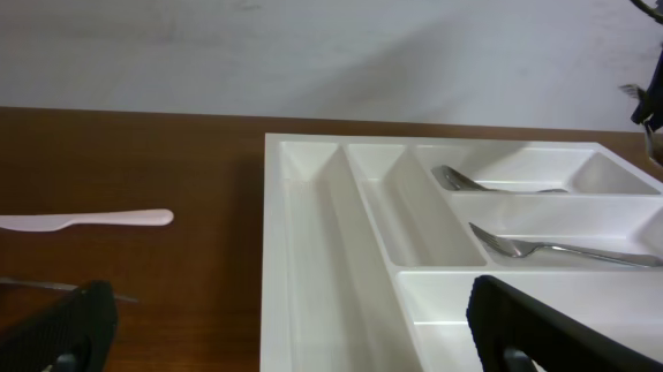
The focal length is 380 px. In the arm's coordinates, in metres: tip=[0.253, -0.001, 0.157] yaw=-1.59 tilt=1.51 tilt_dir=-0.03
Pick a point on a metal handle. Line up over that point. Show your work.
Metal handle: pixel (610, 256)
Going straight down, the gripper lands: below the image
Offset right in the image ≈ 0.326 m
Offset up in the image ≈ 0.209 m
Image right, in the arm's axes = (cos(yaw), sin(yaw)) = (cos(-1.59), sin(-1.59)) = (-0.019, -1.000)
Image up, in the arm's axes = (-sin(yaw), cos(yaw)) = (1.000, -0.019)
Move = offset right × image right + offset up × image up = 0.326 × (-0.019, -1.000) + 0.209 × (1.000, -0.019) = (0.203, -0.330) m
Target = tip + move = (0.253, -0.001) + (0.203, -0.330) = (0.456, -0.331) m
Distance to move = √(0.203² + (-0.330)²) = 0.387 m
Already lined up (within 0.02 m)? 0.387 ≥ 0.02, so no
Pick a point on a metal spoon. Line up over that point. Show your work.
Metal spoon: pixel (459, 182)
Going straight down, the gripper lands: below the image
Offset right in the image ≈ 0.208 m
Offset up in the image ≈ 0.311 m
Image right, in the arm's axes = (cos(yaw), sin(yaw)) = (cos(-1.59), sin(-1.59)) = (-0.019, -1.000)
Image up, in the arm's axes = (-sin(yaw), cos(yaw)) = (1.000, -0.019)
Move = offset right × image right + offset up × image up = 0.208 × (-0.019, -1.000) + 0.311 × (1.000, -0.019) = (0.307, -0.214) m
Target = tip + move = (0.253, -0.001) + (0.307, -0.214) = (0.560, -0.215) m
Distance to move = √(0.307² + (-0.214)²) = 0.374 m
Already lined up (within 0.02 m)? 0.374 ≥ 0.02, so no
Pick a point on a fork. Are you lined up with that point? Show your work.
Fork: pixel (515, 249)
Going straight down, the gripper lands: below the image
Offset right in the image ≈ 0.229 m
Offset up in the image ≈ 0.210 m
Image right, in the arm's axes = (cos(yaw), sin(yaw)) = (cos(-1.59), sin(-1.59)) = (-0.019, -1.000)
Image up, in the arm's axes = (-sin(yaw), cos(yaw)) = (1.000, -0.019)
Move = offset right × image right + offset up × image up = 0.229 × (-0.019, -1.000) + 0.210 × (1.000, -0.019) = (0.206, -0.233) m
Target = tip + move = (0.253, -0.001) + (0.206, -0.233) = (0.459, -0.234) m
Distance to move = √(0.206² + (-0.233)²) = 0.311 m
Lined up (within 0.02 m)? 0.311 ≥ 0.02, so no
